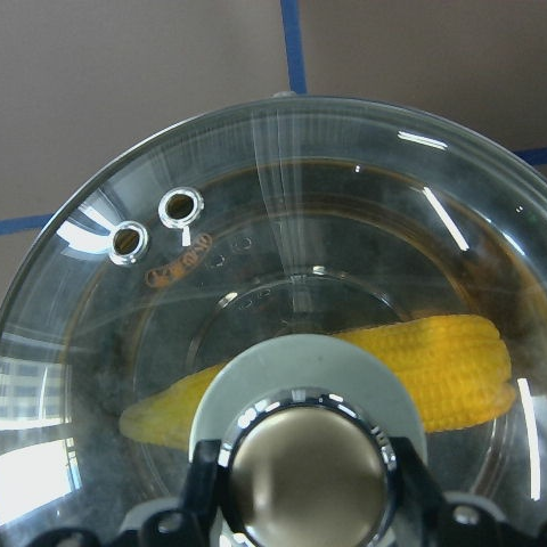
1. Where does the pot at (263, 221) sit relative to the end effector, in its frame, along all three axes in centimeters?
1.2 centimeters to the left, 7.5 centimeters up and 7.2 centimeters forward to reach the pot.
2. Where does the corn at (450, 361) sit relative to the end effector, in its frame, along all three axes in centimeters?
6.3 centimeters to the right, 1.9 centimeters up and 5.3 centimeters forward to reach the corn at (450, 361).
